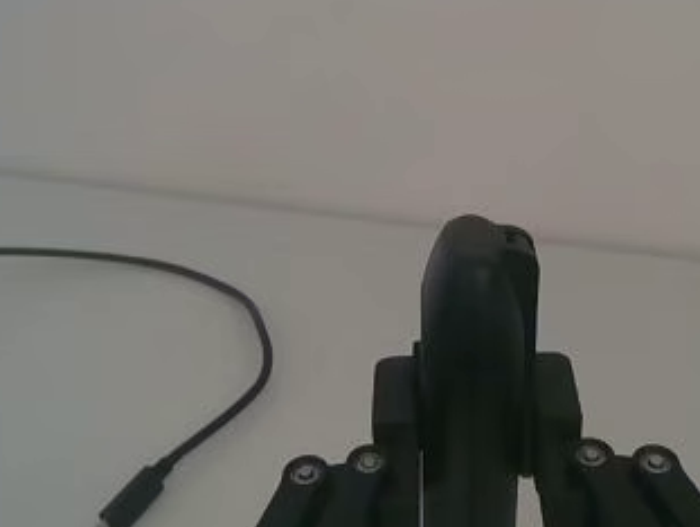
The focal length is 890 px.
Give the depth of the spot at (181,246) relative to the camera.
a. 50.4 cm
b. 108.7 cm
c. 234.6 cm
a.

Please report the distance between the lens and the spot at (199,131).
a. 41.5 cm
b. 60.7 cm
b.

What's the depth to the spot at (586,215)?
a. 54.7 cm
b. 81.6 cm
a.

Tell me the distance from the camera to the spot at (228,521).
a. 15.8 cm
b. 32.9 cm
b.

